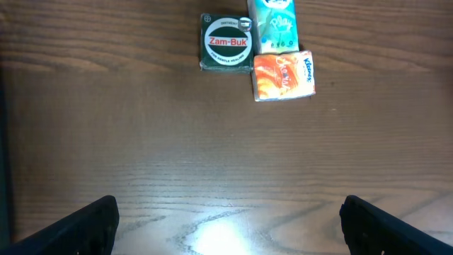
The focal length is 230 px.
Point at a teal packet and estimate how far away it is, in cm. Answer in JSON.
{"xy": [272, 13], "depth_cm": 26.7}
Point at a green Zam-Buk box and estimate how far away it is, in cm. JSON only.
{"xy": [227, 52], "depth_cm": 27.0}
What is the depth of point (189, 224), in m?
0.295
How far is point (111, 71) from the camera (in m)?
0.278
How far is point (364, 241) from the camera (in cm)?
7.7
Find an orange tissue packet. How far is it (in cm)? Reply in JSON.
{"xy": [284, 71], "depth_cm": 27.3}
